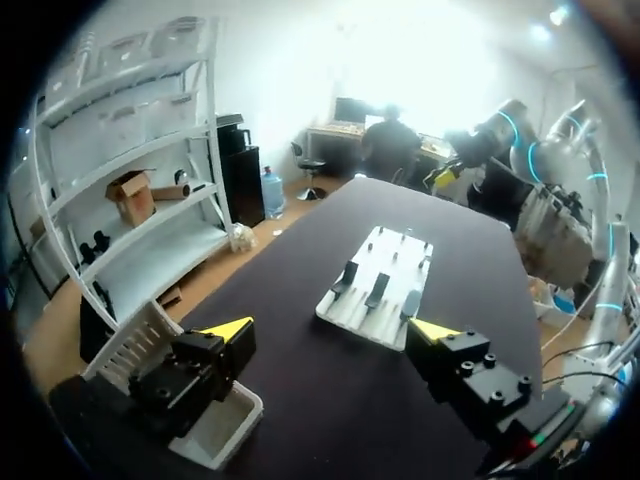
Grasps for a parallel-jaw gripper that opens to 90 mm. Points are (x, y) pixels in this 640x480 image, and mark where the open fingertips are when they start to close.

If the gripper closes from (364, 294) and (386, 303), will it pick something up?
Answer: Yes

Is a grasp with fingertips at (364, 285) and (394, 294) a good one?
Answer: Yes

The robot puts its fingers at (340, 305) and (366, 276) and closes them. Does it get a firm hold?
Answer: No

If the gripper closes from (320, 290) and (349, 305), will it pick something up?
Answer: Yes

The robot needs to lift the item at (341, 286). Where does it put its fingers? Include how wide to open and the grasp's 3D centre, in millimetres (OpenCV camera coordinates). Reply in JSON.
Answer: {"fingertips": [[334, 302], [358, 272]], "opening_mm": 84, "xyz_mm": [31, 73, 362]}

